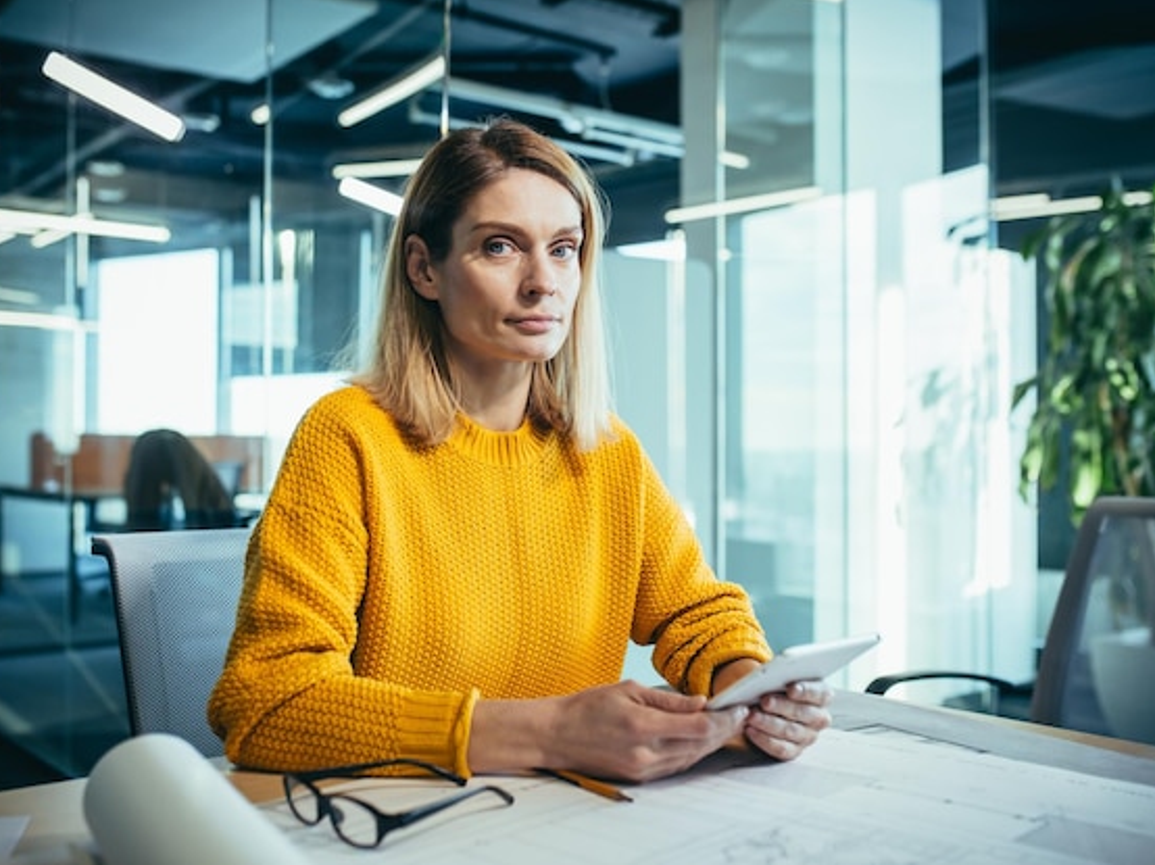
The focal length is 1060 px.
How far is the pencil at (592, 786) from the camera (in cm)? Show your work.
Edge pixels: (546, 770), (632, 802)
Real span across the line of sight ≈ 8.2 cm
Apparent span = sqrt((632 - 546)^2 + (802 - 770)^2) = 92 px
Distance from the camera = focal length * real span / apparent span = 1060 * 8.2 / 92 = 94.5 cm
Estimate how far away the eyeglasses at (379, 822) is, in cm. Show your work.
Edge pixels: (294, 818), (507, 790)
Real span across the line of sight ≈ 17.7 cm
Apparent span = sqrt((507 - 294)^2 + (818 - 790)^2) = 215 px
Distance from the camera = focal length * real span / apparent span = 1060 * 17.7 / 215 = 87.3 cm
